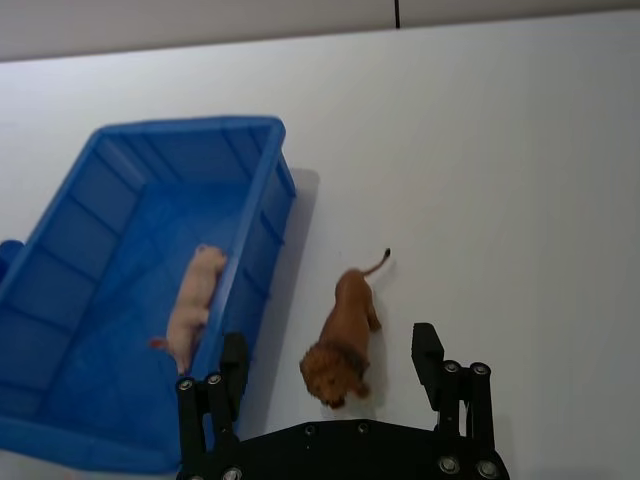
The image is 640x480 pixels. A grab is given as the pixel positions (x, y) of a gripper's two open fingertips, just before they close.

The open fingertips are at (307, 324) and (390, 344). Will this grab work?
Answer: Yes

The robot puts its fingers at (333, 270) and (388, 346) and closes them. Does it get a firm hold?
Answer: No

